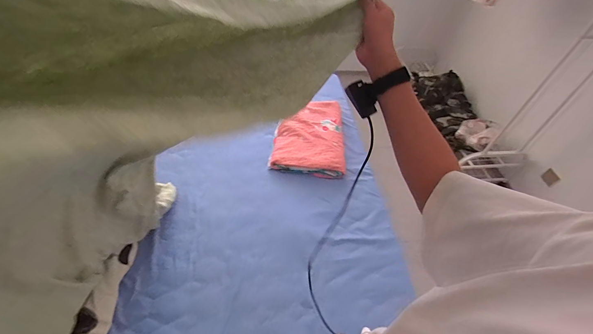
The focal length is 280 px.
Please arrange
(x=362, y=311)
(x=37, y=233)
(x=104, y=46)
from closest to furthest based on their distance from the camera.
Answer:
(x=104, y=46) → (x=37, y=233) → (x=362, y=311)

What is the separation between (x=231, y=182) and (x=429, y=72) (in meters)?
1.77

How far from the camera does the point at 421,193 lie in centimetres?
50.0

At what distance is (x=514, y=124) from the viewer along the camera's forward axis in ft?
4.76

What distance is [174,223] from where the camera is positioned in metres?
1.21

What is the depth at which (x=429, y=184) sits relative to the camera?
1.664 ft

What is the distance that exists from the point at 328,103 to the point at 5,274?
1.43 metres

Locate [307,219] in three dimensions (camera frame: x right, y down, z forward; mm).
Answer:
(47, 233, 1245)

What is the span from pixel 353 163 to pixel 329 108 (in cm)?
37.1

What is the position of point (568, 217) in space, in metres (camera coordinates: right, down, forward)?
(0.245, 0.046, 0.252)

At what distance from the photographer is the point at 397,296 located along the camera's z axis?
1.05 m

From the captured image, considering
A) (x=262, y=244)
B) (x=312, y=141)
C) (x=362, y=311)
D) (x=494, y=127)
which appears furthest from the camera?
(x=494, y=127)

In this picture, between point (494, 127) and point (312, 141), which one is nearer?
point (312, 141)

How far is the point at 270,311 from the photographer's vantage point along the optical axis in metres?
1.00

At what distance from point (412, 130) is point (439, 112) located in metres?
1.66

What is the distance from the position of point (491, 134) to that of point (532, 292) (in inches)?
70.71

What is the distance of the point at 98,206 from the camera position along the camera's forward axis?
83.0 cm

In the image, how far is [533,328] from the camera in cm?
20.1

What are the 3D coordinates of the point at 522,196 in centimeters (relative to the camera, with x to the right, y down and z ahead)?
(25.3, 3.3, 31.4)

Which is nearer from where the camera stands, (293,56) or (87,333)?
(293,56)

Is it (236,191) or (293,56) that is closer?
(293,56)

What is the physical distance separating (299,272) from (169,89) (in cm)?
89.4

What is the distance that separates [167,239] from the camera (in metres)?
1.15
